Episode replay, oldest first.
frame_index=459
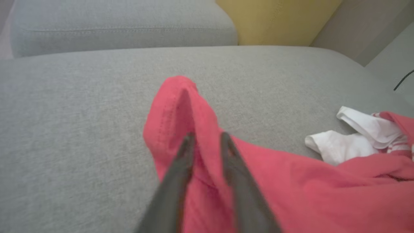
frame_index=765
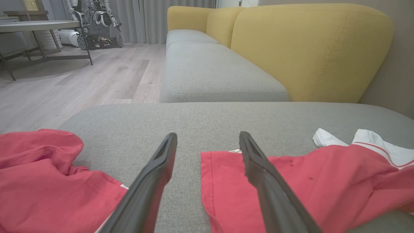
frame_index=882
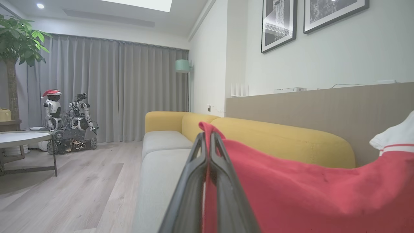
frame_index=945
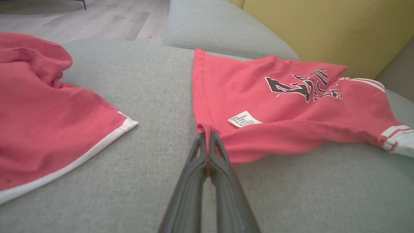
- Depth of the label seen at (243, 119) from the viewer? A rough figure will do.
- 19cm
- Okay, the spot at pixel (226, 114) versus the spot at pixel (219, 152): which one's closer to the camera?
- the spot at pixel (219, 152)
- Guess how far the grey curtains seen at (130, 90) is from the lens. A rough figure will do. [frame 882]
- 333cm
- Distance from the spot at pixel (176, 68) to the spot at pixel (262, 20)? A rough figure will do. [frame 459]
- 41cm
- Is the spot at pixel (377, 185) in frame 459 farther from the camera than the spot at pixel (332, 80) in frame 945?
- no
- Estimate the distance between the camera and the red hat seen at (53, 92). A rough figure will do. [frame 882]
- 264cm
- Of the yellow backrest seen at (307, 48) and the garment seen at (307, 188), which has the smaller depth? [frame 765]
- the garment
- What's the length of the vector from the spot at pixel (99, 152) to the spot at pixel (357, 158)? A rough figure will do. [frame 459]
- 23cm
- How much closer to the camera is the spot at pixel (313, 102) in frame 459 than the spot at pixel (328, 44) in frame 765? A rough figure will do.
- 34cm
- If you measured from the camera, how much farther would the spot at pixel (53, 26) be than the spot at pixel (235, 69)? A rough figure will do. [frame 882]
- 79cm
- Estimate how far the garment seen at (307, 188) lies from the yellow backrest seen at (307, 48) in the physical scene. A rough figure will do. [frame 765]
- 66cm
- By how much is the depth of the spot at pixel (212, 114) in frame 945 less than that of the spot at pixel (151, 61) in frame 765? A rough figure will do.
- 194cm
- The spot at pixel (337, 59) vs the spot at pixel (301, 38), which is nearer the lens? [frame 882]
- the spot at pixel (337, 59)
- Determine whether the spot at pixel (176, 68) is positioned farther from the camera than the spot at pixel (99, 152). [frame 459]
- yes
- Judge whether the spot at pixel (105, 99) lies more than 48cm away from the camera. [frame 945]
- no
